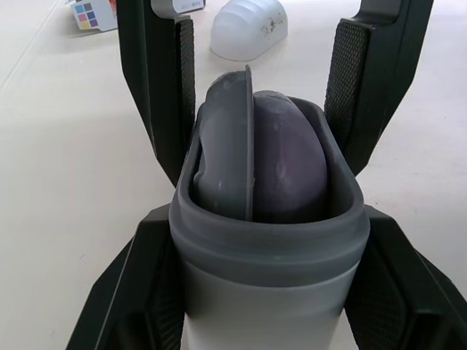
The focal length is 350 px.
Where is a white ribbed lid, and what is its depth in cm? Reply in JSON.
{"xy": [249, 28], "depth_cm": 24.9}
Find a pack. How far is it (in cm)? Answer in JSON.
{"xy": [91, 3], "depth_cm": 29.0}
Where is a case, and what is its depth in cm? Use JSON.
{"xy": [267, 244], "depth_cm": 6.1}
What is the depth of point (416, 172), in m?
0.177
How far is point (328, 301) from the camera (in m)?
0.070
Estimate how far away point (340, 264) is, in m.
0.065
